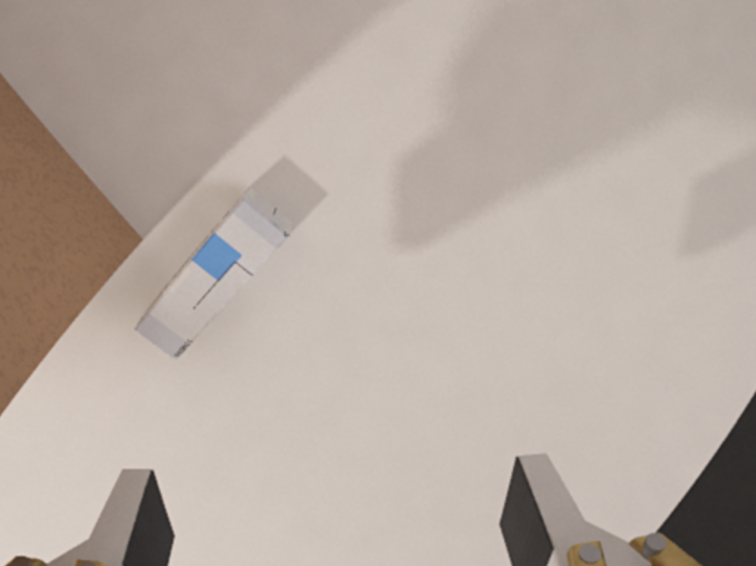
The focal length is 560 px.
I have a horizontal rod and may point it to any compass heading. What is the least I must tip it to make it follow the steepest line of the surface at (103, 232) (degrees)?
90

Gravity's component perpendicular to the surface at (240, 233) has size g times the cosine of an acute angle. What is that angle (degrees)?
0

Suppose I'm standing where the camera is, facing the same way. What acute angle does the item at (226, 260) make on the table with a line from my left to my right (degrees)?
45

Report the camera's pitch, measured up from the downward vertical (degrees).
24

